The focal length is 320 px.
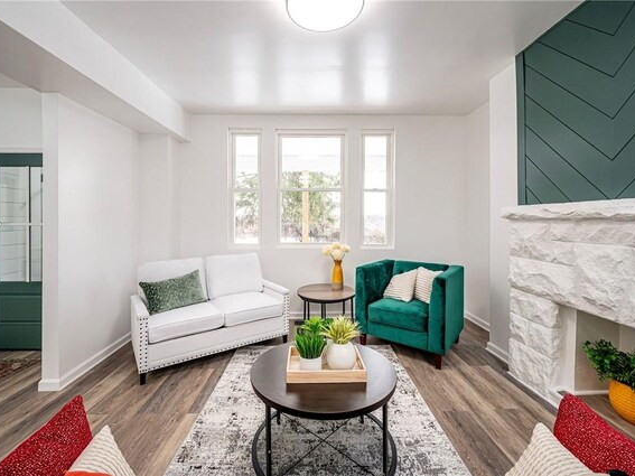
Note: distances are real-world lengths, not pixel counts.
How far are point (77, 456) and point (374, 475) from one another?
1384mm

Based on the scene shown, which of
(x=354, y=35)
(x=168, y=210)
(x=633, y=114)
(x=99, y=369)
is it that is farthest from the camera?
(x=168, y=210)

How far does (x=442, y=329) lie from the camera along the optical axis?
2.82 metres

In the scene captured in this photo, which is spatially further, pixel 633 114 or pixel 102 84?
pixel 102 84

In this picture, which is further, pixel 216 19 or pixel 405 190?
pixel 405 190

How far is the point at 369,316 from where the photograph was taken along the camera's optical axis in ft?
10.6

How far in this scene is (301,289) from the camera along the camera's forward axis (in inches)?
146

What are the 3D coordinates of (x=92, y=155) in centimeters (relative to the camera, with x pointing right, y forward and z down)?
(-211, 293, -77)

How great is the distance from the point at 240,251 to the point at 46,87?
2.49 meters

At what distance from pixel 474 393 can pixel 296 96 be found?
10.7 ft

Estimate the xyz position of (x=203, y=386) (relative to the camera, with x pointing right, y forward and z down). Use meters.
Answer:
(-0.92, 2.53, 1.20)

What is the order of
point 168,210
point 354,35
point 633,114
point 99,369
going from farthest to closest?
1. point 168,210
2. point 99,369
3. point 354,35
4. point 633,114

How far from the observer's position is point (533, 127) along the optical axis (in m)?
2.62

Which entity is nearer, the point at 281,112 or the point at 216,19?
the point at 216,19

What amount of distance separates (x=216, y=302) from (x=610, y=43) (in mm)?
3605

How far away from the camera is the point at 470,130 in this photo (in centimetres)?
413

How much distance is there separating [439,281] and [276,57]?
2.35 metres

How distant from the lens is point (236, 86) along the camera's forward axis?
3.23 m

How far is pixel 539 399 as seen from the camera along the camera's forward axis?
2375 millimetres

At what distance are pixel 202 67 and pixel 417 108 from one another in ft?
8.23

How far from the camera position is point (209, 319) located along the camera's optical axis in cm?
287

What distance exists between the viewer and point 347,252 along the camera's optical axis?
3.91 m

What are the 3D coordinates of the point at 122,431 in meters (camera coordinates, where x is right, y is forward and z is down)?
(-1.23, 1.98, 1.23)
